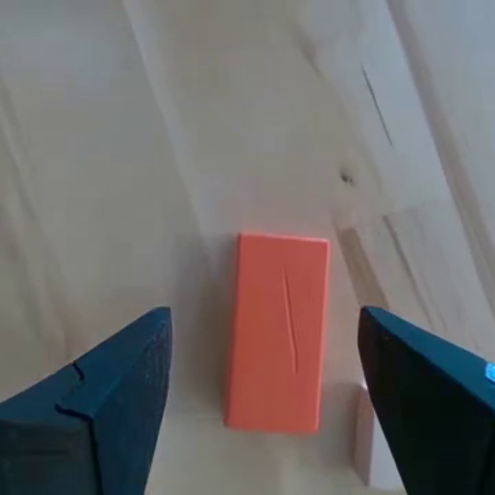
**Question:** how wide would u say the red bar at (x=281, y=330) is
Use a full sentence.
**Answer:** The width of the red bar at (x=281, y=330) is 2.8 centimetres.

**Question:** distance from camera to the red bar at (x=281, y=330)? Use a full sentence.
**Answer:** The depth of the red bar at (x=281, y=330) is 13.5 centimetres.

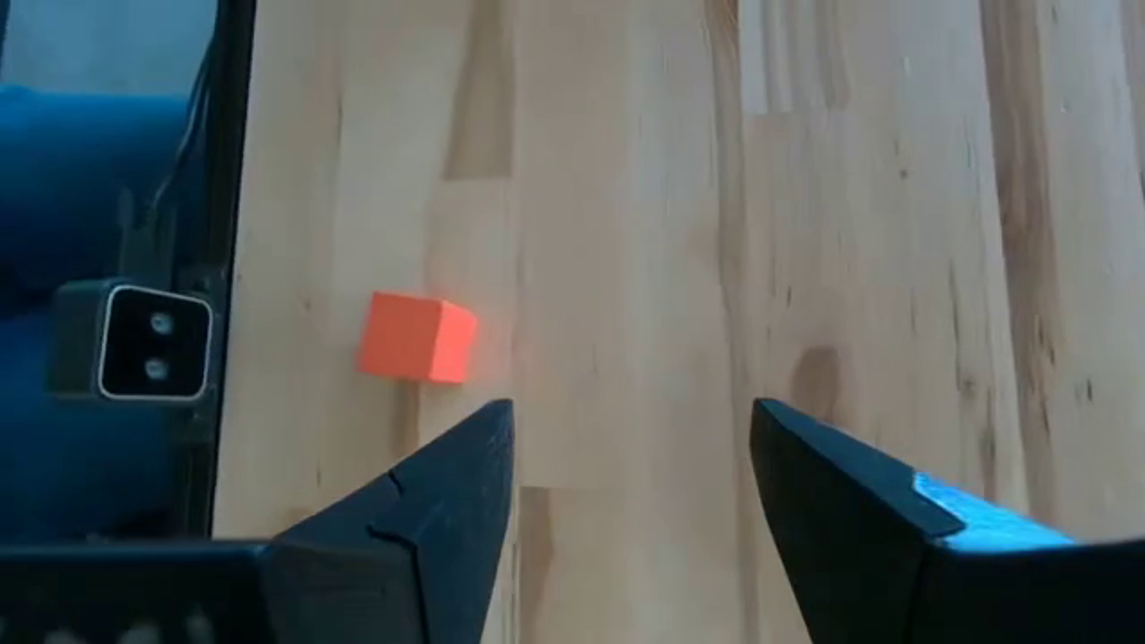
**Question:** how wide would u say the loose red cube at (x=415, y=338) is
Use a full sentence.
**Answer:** The width of the loose red cube at (x=415, y=338) is 3.0 centimetres.

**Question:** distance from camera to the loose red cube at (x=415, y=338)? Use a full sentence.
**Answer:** The depth of the loose red cube at (x=415, y=338) is 20.7 centimetres.

